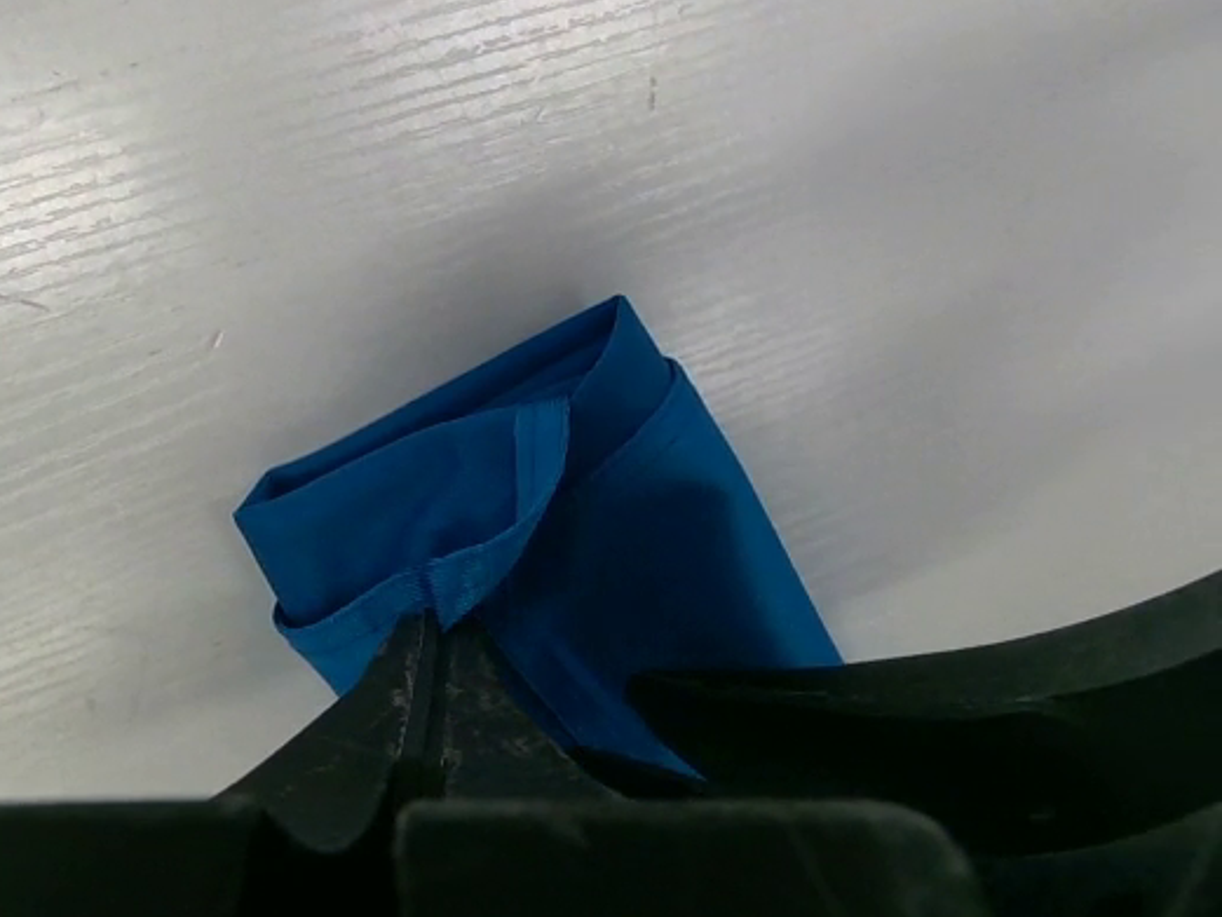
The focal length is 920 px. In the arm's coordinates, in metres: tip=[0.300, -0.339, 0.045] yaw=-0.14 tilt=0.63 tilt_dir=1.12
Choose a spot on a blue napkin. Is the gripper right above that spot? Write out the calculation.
Blue napkin: at (561, 496)
Spot straight below the gripper: (413, 573)
Error right in the image ≈ 0.024 m
Error up in the image ≈ 0.018 m
Image right, in the arm's axes = (cos(yaw), sin(yaw)) = (cos(-0.14), sin(-0.14)) = (0.990, -0.140)
Image up, in the arm's axes = (-sin(yaw), cos(yaw)) = (0.140, 0.990)
Move = error right × image right + error up × image up = 0.024 × (0.990, -0.140) + 0.018 × (0.140, 0.990) = (0.026, 0.014) m
New position = tip + move = (0.300, -0.339) + (0.026, 0.014) = (0.326, -0.325) m
Distance to move = √(0.026² + 0.014²) = 0.030 m
Lined up (within 0.02 m)? 0.030 ≥ 0.02, so no
